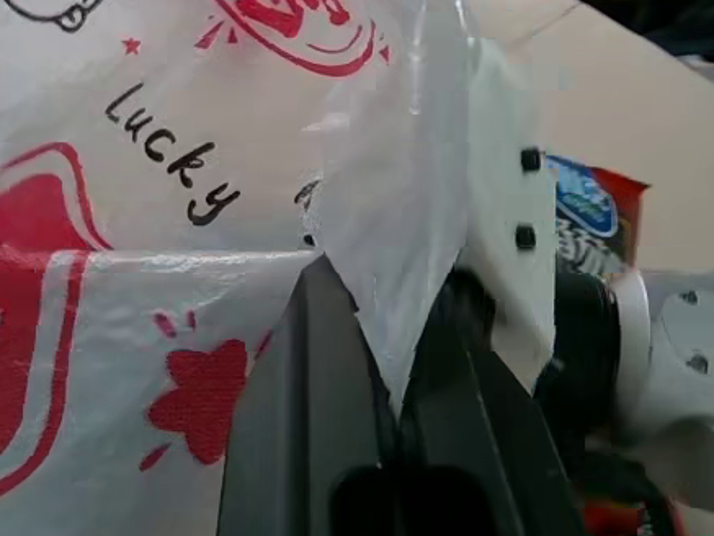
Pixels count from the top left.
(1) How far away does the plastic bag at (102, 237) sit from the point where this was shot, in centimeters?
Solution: Around 12.2 centimeters.
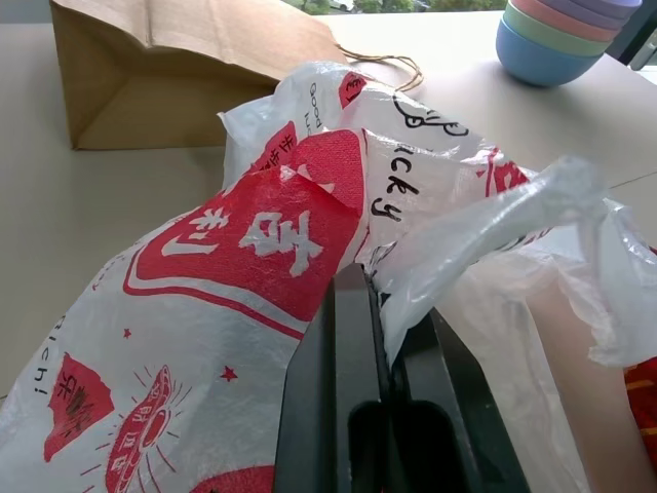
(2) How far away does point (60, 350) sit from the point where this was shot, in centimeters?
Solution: Around 13.7 centimeters.
